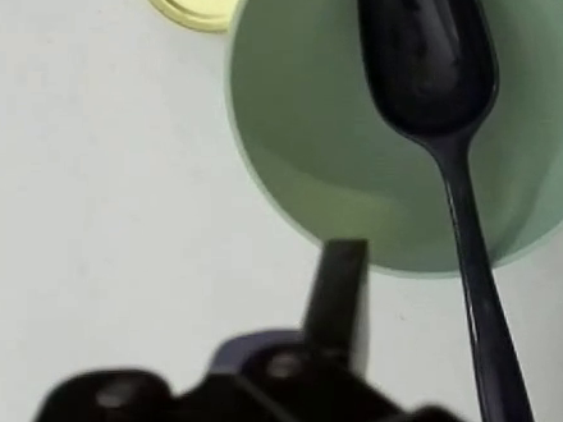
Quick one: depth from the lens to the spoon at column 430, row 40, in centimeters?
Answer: About 36.5 cm.
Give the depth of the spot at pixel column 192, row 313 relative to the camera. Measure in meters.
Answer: About 0.479 m.
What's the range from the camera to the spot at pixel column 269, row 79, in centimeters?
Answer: About 37.8 cm.
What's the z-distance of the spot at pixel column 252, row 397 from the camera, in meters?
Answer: About 0.113 m.
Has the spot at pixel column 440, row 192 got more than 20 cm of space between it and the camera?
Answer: Yes.
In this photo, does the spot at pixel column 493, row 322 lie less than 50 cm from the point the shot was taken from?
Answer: Yes.
